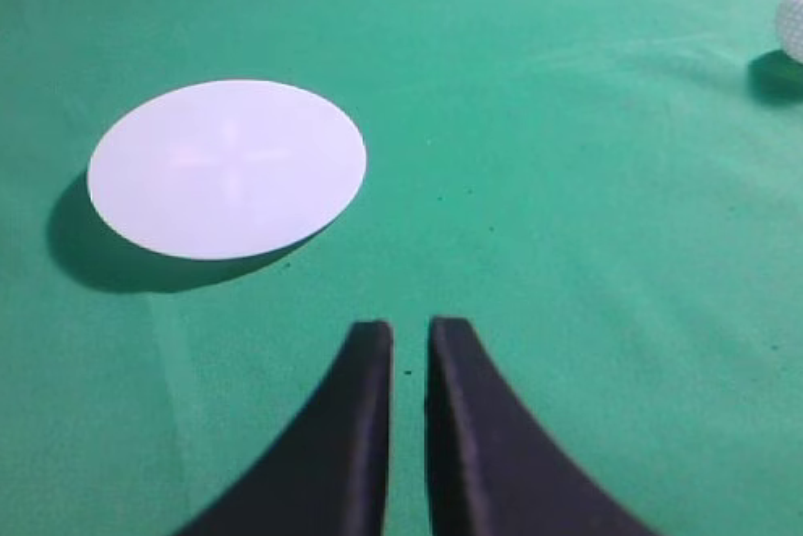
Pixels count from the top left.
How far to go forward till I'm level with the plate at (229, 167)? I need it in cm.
22.2cm.
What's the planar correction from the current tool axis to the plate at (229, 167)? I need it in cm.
7.7cm to the left / 5.0cm down.
